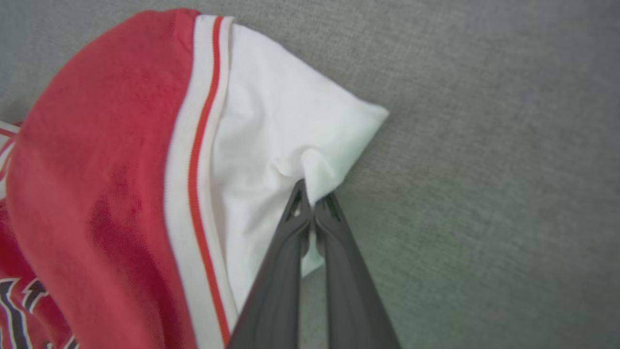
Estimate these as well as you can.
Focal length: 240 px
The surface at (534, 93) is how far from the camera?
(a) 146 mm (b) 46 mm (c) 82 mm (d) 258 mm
c
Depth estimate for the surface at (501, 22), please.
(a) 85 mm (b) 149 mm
a
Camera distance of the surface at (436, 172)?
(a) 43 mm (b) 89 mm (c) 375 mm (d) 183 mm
b
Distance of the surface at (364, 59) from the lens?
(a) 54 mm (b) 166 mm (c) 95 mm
c
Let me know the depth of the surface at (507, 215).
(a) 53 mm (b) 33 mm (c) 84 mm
c
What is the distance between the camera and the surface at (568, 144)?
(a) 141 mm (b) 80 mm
b
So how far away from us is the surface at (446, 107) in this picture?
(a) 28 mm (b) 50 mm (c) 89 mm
c
